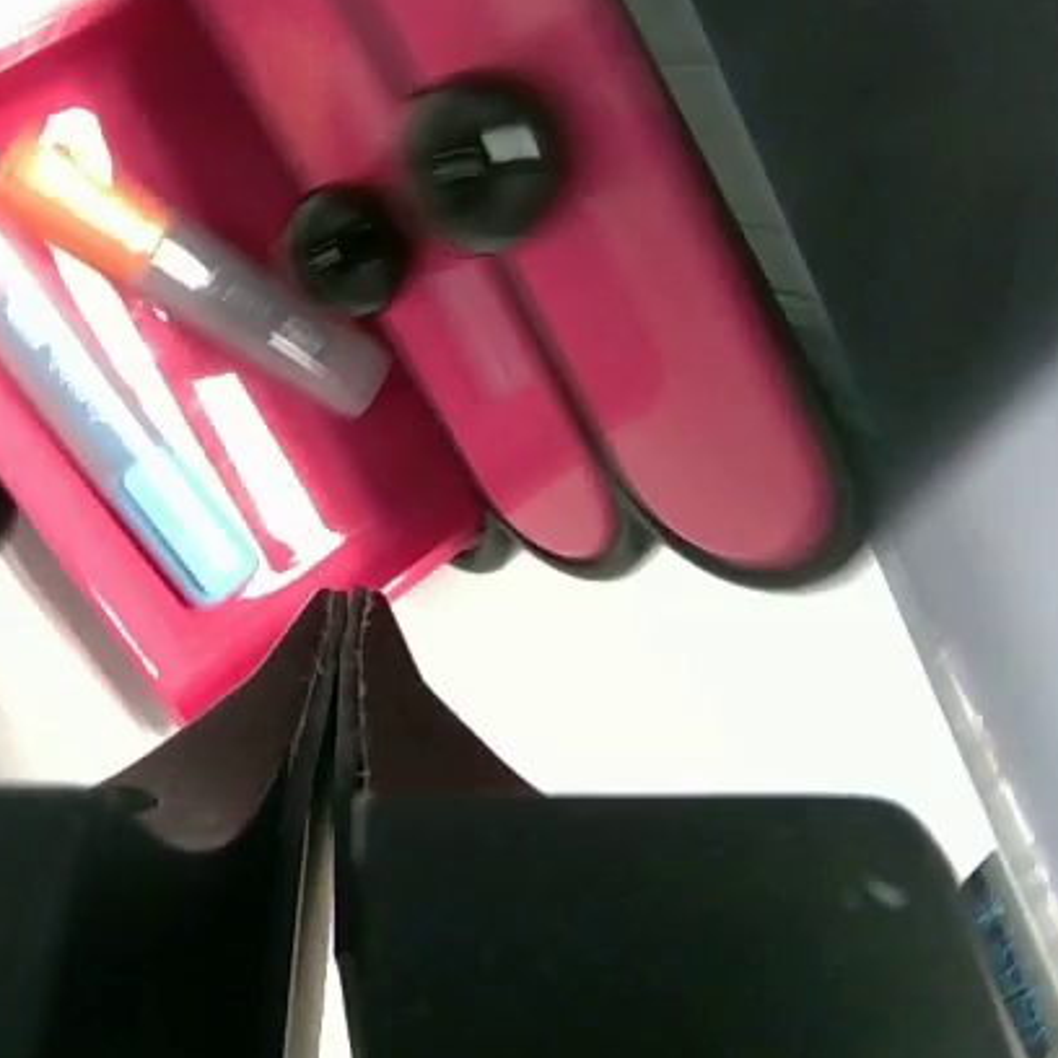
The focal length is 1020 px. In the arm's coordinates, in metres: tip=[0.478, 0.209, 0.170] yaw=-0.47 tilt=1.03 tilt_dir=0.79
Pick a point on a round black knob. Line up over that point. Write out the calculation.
Round black knob: at (486, 149)
Where the gripper would land: (126, 592)
Offset right in the picture: about 0.019 m
Offset up in the picture: about 0.071 m
Picture right, in the arm's axes = (cos(yaw), sin(yaw)) = (cos(-0.47), sin(-0.47)) = (0.892, -0.453)
Picture up, in the arm's axes = (-sin(yaw), cos(yaw)) = (0.453, 0.892)
Move = offset right * picture right + offset up * picture up = 0.019 * (0.892, -0.453) + 0.071 * (0.453, 0.892) = (0.049, 0.055) m
New position = tip + move = (0.478, 0.209) + (0.049, 0.055) = (0.527, 0.264) m
Distance to move = sqrt(0.049^2 + 0.055^2) = 0.074 m
Lined up to begin with (within 0.02 m)? 0.074 >= 0.02, so no
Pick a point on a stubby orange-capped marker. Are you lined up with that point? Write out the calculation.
Stubby orange-capped marker: at (117, 226)
Where the gripper would land: (126, 592)
Offset right in the picture: about -0.009 m
Offset up in the picture: about 0.097 m
Picture right, in the arm's axes = (cos(yaw), sin(yaw)) = (cos(-0.47), sin(-0.47)) = (0.892, -0.453)
Picture up, in the arm's axes = (-sin(yaw), cos(yaw)) = (0.453, 0.892)
Move = offset right * picture right + offset up * picture up = -0.009 * (0.892, -0.453) + 0.097 * (0.453, 0.892) = (0.036, 0.091) m
New position = tip + move = (0.478, 0.209) + (0.036, 0.091) = (0.514, 0.300) m
Distance to move = sqrt(0.036^2 + 0.091^2) = 0.098 m
Lined up (within 0.02 m)? 0.098 >= 0.02, so no
